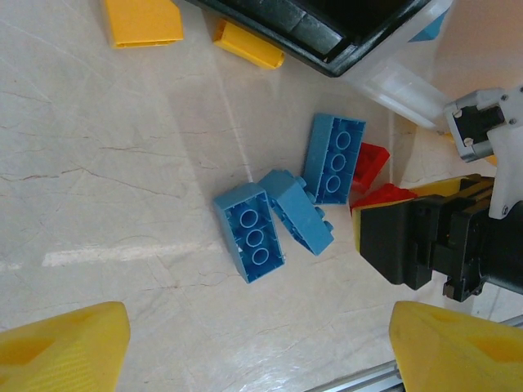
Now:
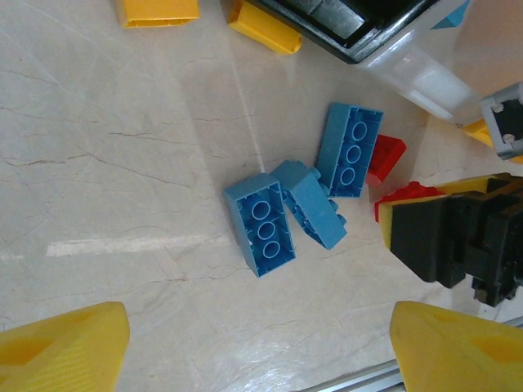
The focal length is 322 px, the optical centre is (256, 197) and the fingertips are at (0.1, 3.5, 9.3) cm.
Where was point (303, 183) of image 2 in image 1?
[289, 191]
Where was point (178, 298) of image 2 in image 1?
[171, 305]
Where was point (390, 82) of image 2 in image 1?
[370, 93]
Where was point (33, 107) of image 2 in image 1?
[27, 125]
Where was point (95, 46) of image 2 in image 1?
[86, 66]
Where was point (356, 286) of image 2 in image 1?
[347, 290]
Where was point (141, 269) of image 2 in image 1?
[134, 277]
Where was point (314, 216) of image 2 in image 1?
[301, 223]
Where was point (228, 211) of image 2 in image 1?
[218, 220]
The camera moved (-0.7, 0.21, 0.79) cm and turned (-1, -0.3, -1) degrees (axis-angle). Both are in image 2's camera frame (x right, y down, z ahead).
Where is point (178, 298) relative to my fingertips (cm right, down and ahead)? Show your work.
Same point in image 1: (171, 305)
Lens distortion: small
Corrected for the turn = (171, 305) rotated by (1, 0.3, 1) degrees = (171, 297)
Shift in x = 171 - 178 = -7 px, too small to triangulate
Estimated depth ≈ 22.6 cm
Right of the camera = (x - centre x) * depth / focal length = (178 - 256) * 22.6 / 322 = -5.5 cm
Down from the camera = (y - centre y) * depth / focal length = (298 - 197) * 22.6 / 322 = 7.1 cm
Offset = (right, down, depth) - fingertips = (-5.5, 7.1, 22.6) - (0.1, 3.5, 9.3) = (-5.6, 3.6, 13.3) cm
If I closed now, would that point be between the fingertips? no
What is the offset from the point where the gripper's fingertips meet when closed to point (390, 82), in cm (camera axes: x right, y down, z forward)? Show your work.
Same point in image 1: (370, 93)
Lens distortion: small
Corrected for the turn = (370, 93) rotated by (1, 0.3, 1) degrees = (374, 89)
Shift in x = 374 - 390 = -16 px
Pixels from centre = 374 - 256 = 118 px
Depth = (focal length * move right - pixels from centre * move ahead) / shift = (322 * (-0.7) - 118 * 0.79) / (-16) = (-225.4 - 93.22) / (-16) = -318.62 / (-16) = 19.9 cm
Right of the camera = (x - centre x) * depth / focal length = (390 - 256) * 19.9 / 322 = 8.3 cm
Down from the camera = (y - centre y) * depth / focal length = (82 - 197) * 19.9 / 322 = -7.1 cm
Offset = (right, down, depth) - fingertips = (8.3, -7.1, 19.9) - (0.1, 3.5, 9.3) = (8.2, -10.6, 10.6) cm
If I closed now, would that point be between the fingertips? no
